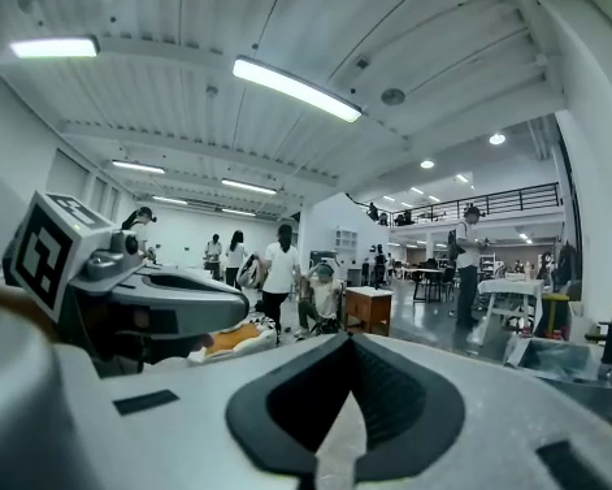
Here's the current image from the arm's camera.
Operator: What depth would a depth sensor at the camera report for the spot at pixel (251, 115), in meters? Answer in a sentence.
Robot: Relative to the camera, the spot at pixel (251, 115) sits at a depth of 2.27 meters.
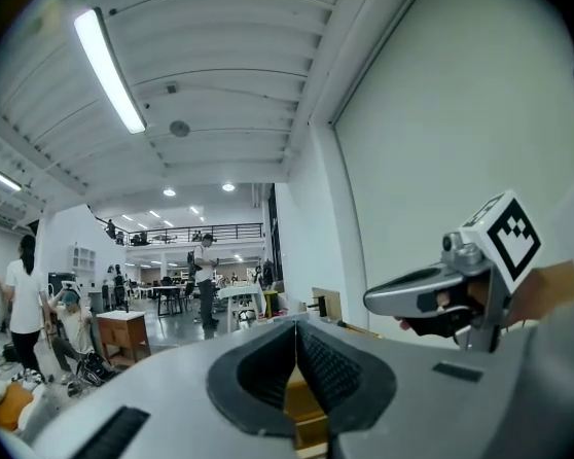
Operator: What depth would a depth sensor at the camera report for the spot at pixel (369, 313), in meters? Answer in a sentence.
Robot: Relative to the camera, the spot at pixel (369, 313) sits at a depth of 0.95 meters.
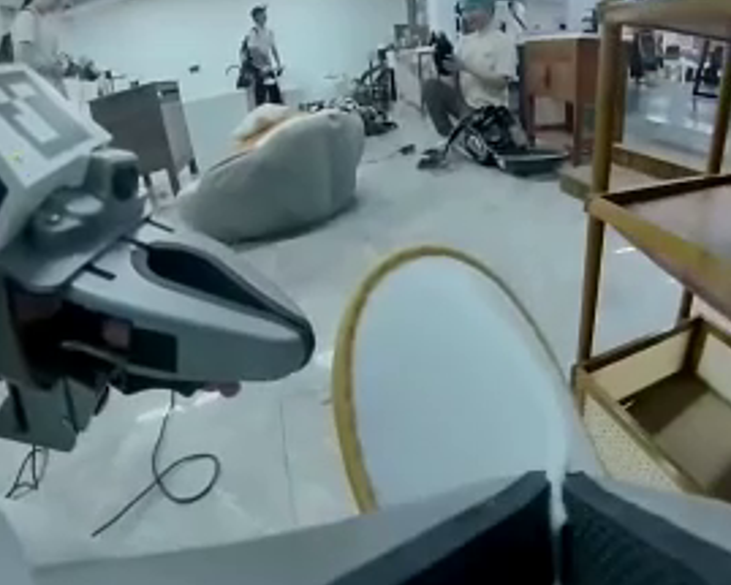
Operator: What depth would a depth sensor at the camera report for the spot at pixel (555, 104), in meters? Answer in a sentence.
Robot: Relative to the camera, the spot at pixel (555, 104) sits at a depth of 2.52 meters.
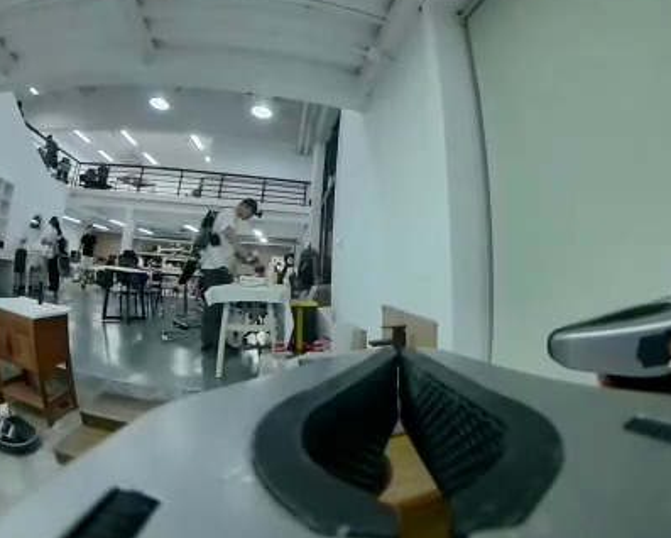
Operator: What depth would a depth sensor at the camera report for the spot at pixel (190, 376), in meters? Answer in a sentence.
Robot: Relative to the camera, the spot at pixel (190, 376) sits at a depth of 2.06 meters.
